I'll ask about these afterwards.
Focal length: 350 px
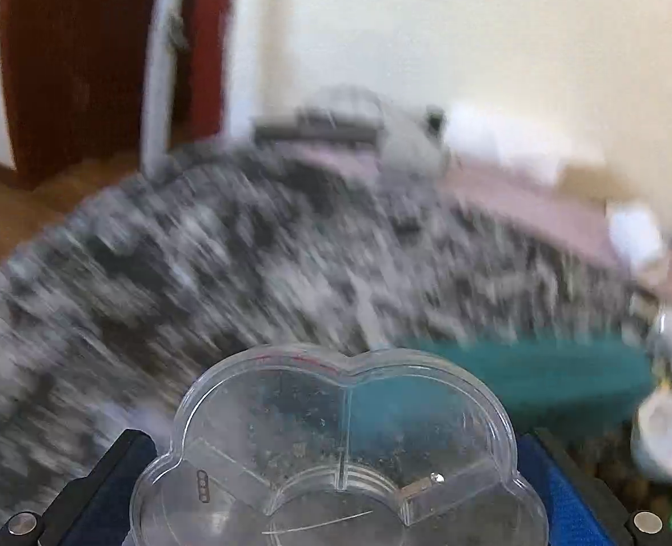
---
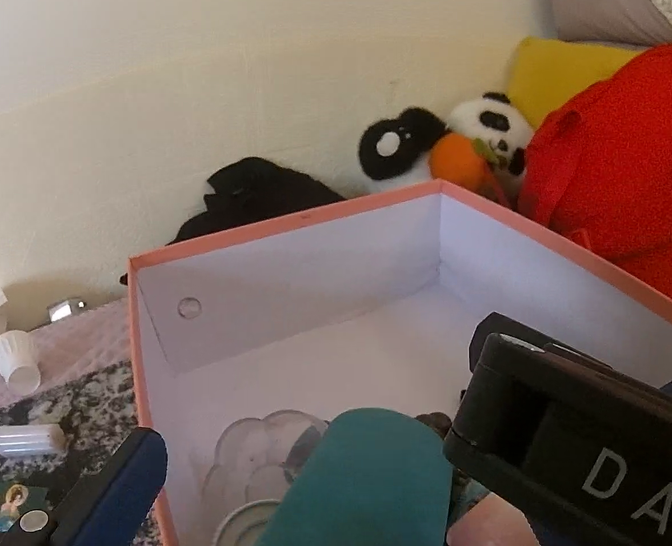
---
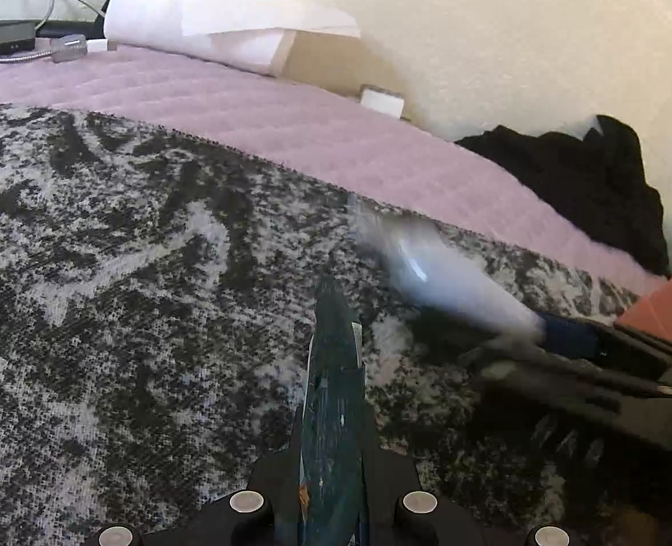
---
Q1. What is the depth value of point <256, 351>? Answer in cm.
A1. Roughly 12.1 centimeters.

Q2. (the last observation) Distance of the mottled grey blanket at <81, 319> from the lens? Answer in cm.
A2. Roughly 10.0 centimeters.

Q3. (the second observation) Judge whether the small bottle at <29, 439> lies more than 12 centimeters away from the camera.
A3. Yes.

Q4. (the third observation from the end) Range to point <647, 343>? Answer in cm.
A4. Roughly 23.0 centimeters.

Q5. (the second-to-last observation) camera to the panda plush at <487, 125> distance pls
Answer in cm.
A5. Roughly 49.5 centimeters.

